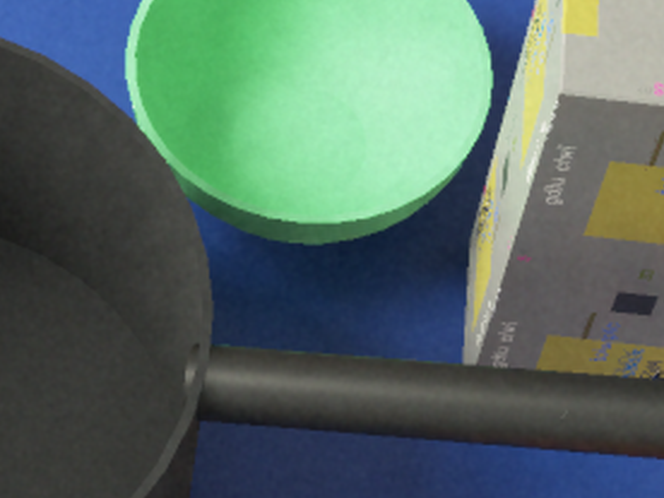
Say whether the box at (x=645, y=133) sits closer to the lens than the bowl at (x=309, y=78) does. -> yes
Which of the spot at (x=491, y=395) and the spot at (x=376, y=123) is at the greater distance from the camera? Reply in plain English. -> The spot at (x=376, y=123) is further.
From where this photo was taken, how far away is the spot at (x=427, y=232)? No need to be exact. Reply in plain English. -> 81 centimeters or so.
